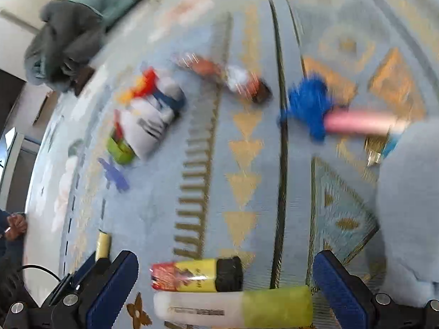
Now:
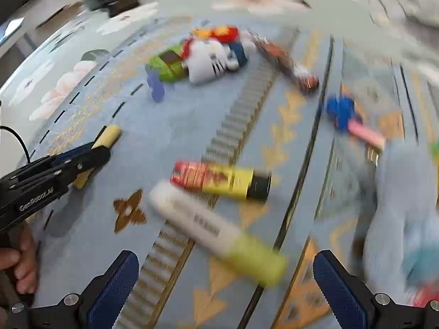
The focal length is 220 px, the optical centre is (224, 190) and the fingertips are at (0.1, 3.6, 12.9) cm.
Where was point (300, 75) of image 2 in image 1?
[237, 86]
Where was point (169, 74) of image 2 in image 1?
[123, 155]
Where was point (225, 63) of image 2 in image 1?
[160, 119]
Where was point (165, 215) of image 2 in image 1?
[162, 316]
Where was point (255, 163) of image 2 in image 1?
[222, 240]
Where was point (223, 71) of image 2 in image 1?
[163, 128]
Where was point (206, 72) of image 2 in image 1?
[146, 140]
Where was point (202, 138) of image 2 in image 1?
[167, 225]
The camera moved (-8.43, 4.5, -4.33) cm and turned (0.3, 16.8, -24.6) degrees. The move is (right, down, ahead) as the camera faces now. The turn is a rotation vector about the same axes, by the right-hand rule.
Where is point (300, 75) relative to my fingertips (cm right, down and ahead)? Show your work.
Match in image 1: (237, 86)
Lens distortion: too large to triangulate
Depth ≈ 20.4 cm
Right of the camera ≈ 8.3 cm
Down from the camera ≈ -12.4 cm
From the fingertips = (right, down, depth) - fingertips = (8.3, -12.4, 20.4) - (0.1, 3.6, 12.9) = (8.2, -16.0, 7.5) cm
Is that point where the fingertips would close? no
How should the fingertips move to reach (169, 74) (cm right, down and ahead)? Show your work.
Match in image 1: (123, 155)
Lens distortion: noticeable, but triangulation still works here
Without the rotation = (123, 155) rotated by (-0.3, -16.8, 24.6) degrees = (63, 88)
Disparity in x = 63 - 169 = -106 px
Pixels from centre = 63 - 224 = -161 px
Depth = (focal length × move right - pixels from centre × move ahead) / disparity = (220 × (-8.43) - (-161) × (-4.33)) / (-106) = (-1854.6 - 697.13) / (-106) = -2551.73 / (-106) = 24.1 cm
Right of the camera ≈ -6.8 cm
Down from the camera ≈ -14.4 cm
From the fingertips = (right, down, depth) - fingertips = (-6.8, -14.4, 24.1) - (0.1, 3.6, 12.9) = (-6.9, -18.0, 11.2) cm
Is that point where the fingertips would close? no
